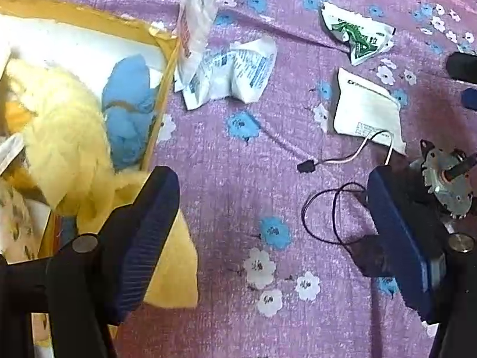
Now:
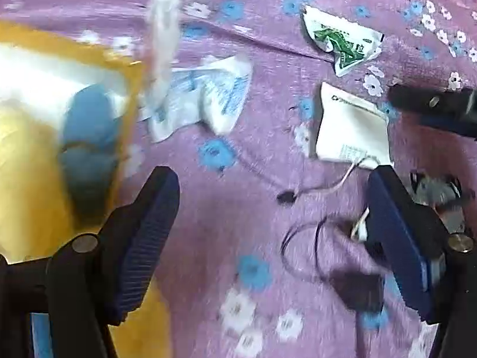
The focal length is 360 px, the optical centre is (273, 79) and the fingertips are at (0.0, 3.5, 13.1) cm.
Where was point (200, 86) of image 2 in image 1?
[231, 60]
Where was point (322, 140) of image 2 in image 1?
[339, 118]
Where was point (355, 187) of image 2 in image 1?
[369, 160]
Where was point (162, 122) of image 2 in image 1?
[194, 93]
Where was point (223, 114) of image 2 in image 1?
[251, 86]
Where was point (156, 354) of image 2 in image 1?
[183, 304]
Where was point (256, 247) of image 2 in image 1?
[277, 210]
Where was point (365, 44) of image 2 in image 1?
[378, 37]
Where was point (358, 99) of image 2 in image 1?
[372, 84]
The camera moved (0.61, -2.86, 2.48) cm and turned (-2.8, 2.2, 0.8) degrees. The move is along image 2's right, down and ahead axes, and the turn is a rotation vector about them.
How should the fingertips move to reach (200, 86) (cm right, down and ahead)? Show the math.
Same point in image 1: (231, 60)
Lens distortion: small
Corrected for the turn = (231, 60) rotated by (2.8, -2.2, -0.8) degrees = (216, 43)
Disparity in y = 43 - 86 = -43 px
Pixels from centre = 43 - 79 = -36 px
Depth = (focal length · move down - pixels from centre · move ahead) / disparity = (360 · (-2.86) - (-36) · 2.48) / (-43) = (-1029.6 - (-89.28)) / (-43) = -940.32 / (-43) = 21.9 cm
Right of the camera = (x - centre x) · depth / focal length = (200 - 273) · 21.9 / 360 = -4.4 cm
Down from the camera = (y - centre y) · depth / focal length = (86 - 79) · 21.9 / 360 = 0.4 cm
From the fingertips = (right, down, depth) - fingertips = (-4.4, 0.4, 21.9) - (0.0, 3.5, 13.1) = (-4.4, -3.1, 8.8) cm
Between the fingers? no
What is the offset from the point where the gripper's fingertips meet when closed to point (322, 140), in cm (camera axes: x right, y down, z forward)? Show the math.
Same point in image 1: (339, 118)
Lens distortion: small
Corrected for the turn = (339, 118) rotated by (2.8, -2.2, -0.8) degrees = (325, 99)
Disparity in y = 99 - 140 = -41 px
Pixels from centre = 99 - 79 = 20 px
Depth = (focal length · move down - pixels from centre · move ahead) / disparity = (360 · (-2.86) - 20 · 2.48) / (-41) = (-1029.6 - 49.6) / (-41) = -1079.2 / (-41) = 26.3 cm
Right of the camera = (x - centre x) · depth / focal length = (322 - 273) · 26.3 / 360 = 3.6 cm
Down from the camera = (y - centre y) · depth / focal length = (140 - 79) · 26.3 / 360 = 4.5 cm
From the fingertips = (right, down, depth) - fingertips = (3.6, 4.5, 26.3) - (0.0, 3.5, 13.1) = (3.6, 1.0, 13.2) cm
Between the fingers? no
